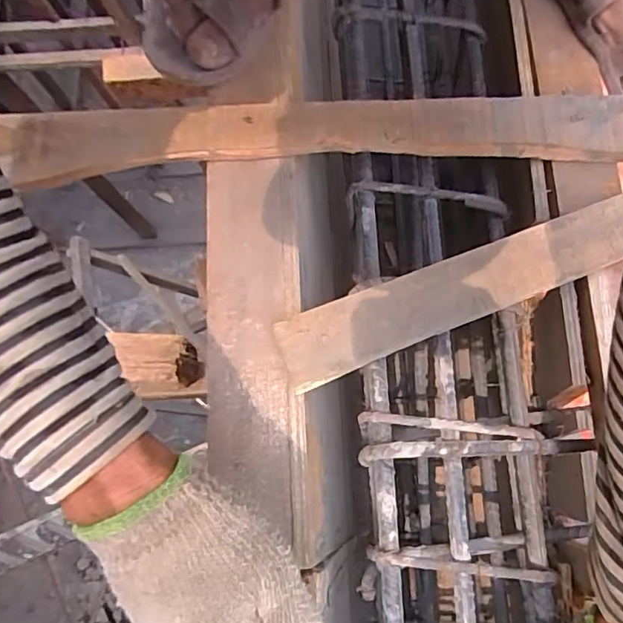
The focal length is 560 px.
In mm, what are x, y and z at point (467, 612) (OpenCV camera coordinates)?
(117, 225, 387)

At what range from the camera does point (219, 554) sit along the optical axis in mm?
271

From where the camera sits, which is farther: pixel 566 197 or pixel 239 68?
pixel 239 68

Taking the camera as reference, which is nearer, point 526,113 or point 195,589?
point 195,589

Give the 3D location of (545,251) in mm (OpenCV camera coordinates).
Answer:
(182, -46, 411)

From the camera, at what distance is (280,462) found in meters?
0.405

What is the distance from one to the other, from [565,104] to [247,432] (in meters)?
0.370

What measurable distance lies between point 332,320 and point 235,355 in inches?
3.05

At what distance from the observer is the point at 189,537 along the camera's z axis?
27.1cm

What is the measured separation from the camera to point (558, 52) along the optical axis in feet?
1.613

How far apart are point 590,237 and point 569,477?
214 mm

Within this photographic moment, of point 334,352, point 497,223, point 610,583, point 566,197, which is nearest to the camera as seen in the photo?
point 610,583

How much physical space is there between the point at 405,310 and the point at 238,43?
259 millimetres

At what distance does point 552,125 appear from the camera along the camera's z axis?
0.445 meters

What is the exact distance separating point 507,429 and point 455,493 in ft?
0.215

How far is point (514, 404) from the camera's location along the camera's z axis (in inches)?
17.49

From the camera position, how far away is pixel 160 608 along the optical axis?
0.883 ft

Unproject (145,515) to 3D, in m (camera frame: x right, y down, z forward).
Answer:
(-0.073, 0.096, 0.270)

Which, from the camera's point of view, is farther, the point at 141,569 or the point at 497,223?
the point at 497,223

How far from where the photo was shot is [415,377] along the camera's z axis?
57.4 centimetres

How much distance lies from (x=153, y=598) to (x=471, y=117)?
0.404 metres

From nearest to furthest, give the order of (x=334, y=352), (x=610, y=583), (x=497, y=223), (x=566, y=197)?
1. (x=610, y=583)
2. (x=334, y=352)
3. (x=566, y=197)
4. (x=497, y=223)

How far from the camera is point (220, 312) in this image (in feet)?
1.453
